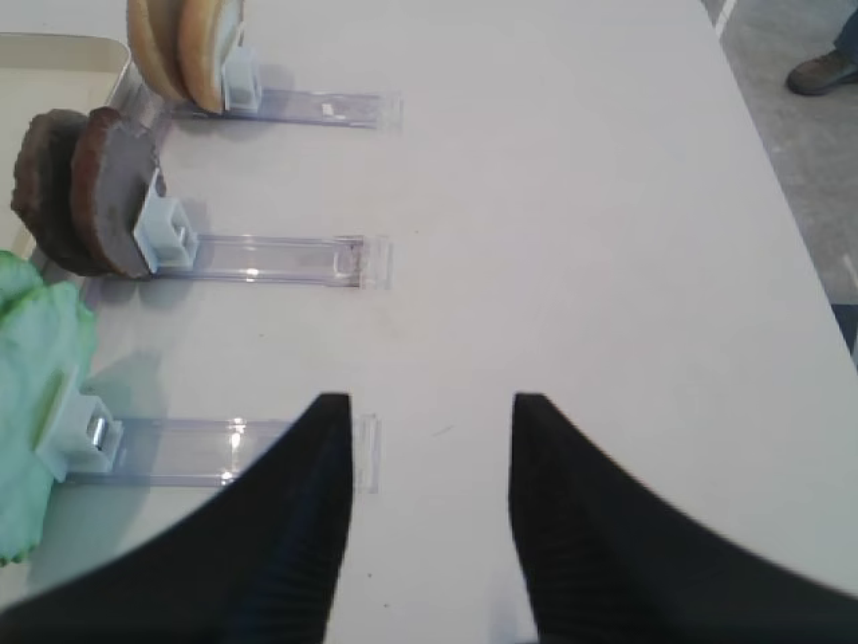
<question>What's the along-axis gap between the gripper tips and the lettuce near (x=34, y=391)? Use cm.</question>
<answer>14.1cm</answer>
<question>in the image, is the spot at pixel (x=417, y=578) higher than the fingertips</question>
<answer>no</answer>
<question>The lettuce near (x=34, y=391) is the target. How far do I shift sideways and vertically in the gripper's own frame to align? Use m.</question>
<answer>0.163m left / 0.060m down</answer>
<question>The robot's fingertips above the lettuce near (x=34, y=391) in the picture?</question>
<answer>no</answer>
